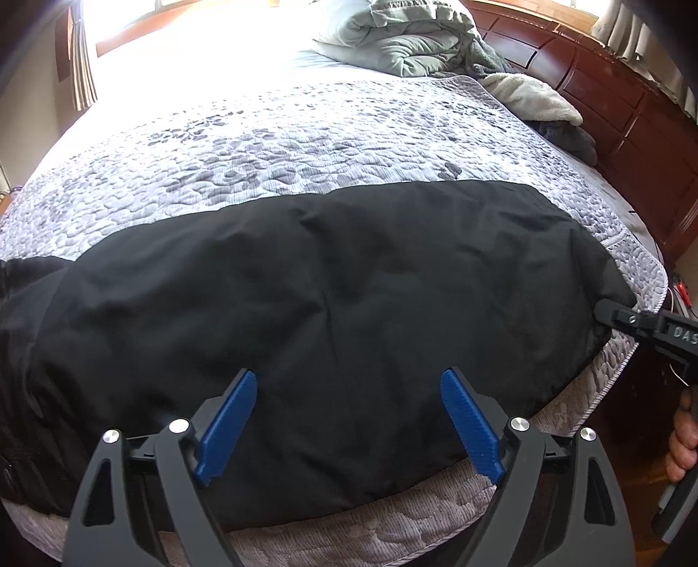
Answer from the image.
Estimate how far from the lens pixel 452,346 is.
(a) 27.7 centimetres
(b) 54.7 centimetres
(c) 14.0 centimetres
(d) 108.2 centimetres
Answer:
c
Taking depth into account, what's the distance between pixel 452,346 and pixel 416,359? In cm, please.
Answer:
2.3 centimetres
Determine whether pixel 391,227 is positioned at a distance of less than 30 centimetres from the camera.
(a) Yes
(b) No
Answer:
a
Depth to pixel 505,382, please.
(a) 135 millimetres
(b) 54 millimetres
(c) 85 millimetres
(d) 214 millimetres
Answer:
a
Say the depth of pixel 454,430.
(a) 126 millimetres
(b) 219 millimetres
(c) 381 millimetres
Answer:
a
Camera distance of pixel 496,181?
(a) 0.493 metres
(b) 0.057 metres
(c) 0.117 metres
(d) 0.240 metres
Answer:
d
